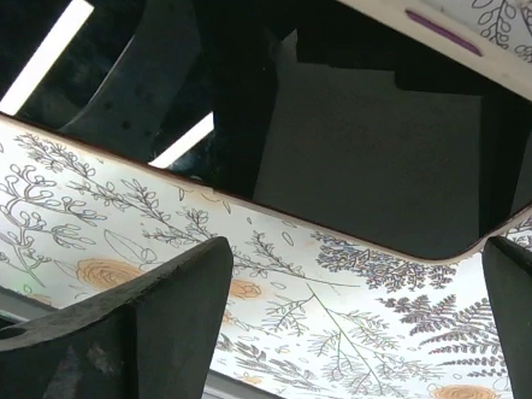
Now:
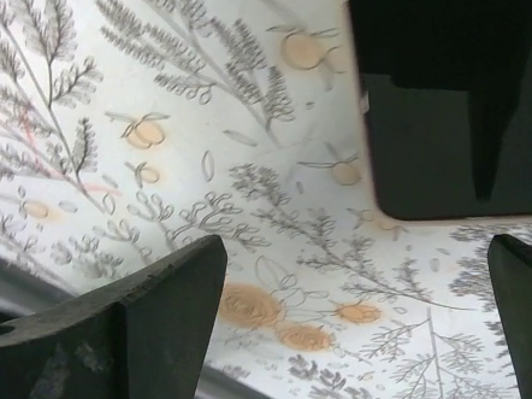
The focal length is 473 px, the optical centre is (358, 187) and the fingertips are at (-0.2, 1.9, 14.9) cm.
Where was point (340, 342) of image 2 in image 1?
[236, 316]
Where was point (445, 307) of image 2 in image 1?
[325, 283]
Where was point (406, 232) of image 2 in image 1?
[232, 203]
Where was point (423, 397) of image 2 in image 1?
[352, 370]
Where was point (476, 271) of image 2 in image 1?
[336, 246]
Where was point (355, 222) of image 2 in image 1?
[178, 193]
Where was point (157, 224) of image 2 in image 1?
out of view
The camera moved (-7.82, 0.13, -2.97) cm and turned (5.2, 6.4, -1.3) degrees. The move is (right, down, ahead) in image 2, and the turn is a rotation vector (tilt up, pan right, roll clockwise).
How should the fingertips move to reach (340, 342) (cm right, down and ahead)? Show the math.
In image 1: (236, 316)
Lens distortion: small
With the camera's turn undone = (236, 316) rotated by (-5.2, -6.4, 1.3) degrees = (169, 366)
Shift in x = 169 - 340 = -171 px
Pixels from centre = 169 - 358 = -189 px
Depth = (focal length * move right - pixels from centre * move ahead) / shift = (473 * (-7.82) - (-189) * (-2.97)) / (-171) = (-3698.86 - 561.33) / (-171) = -4260.19 / (-171) = 24.9 cm
Right of the camera = (x - centre x) * depth / focal length = (340 - 358) * 24.9 / 473 = -0.9 cm
Down from the camera = (y - centre y) * depth / focal length = (342 - 187) * 24.9 / 473 = 8.2 cm
Offset = (right, down, depth) - fingertips = (-0.9, 8.2, 24.9) - (-0.2, 1.9, 14.9) = (-0.7, 6.3, 10.0) cm
Between the fingers? no
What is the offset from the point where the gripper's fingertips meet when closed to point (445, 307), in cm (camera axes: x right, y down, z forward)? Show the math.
In image 1: (325, 283)
Lens distortion: small
With the camera's turn undone = (325, 283) rotated by (-5.2, -6.4, 1.3) degrees = (267, 329)
Shift in x = 267 - 445 = -178 px
Pixels from centre = 267 - 358 = -91 px
Depth = (focal length * move right - pixels from centre * move ahead) / shift = (473 * (-7.82) - (-91) * (-2.97)) / (-178) = (-3698.86 - 270.27) / (-178) = -3969.13 / (-178) = 22.3 cm
Right of the camera = (x - centre x) * depth / focal length = (445 - 358) * 22.3 / 473 = 4.1 cm
Down from the camera = (y - centre y) * depth / focal length = (307 - 187) * 22.3 / 473 = 5.7 cm
Offset = (right, down, depth) - fingertips = (4.1, 5.7, 22.3) - (-0.2, 1.9, 14.9) = (4.3, 3.8, 7.4) cm
Between the fingers? no
